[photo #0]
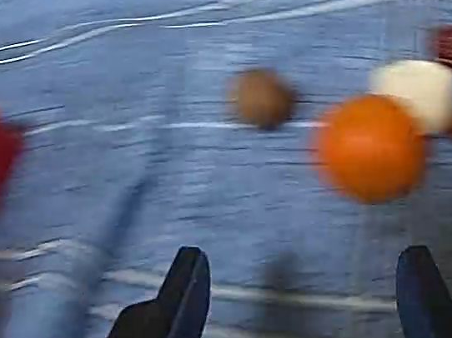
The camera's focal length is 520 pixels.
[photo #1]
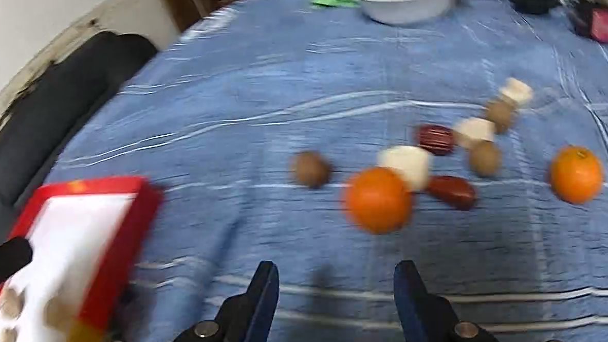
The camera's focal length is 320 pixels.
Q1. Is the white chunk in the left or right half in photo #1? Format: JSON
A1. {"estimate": "right"}

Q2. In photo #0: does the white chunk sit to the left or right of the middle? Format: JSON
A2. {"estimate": "right"}

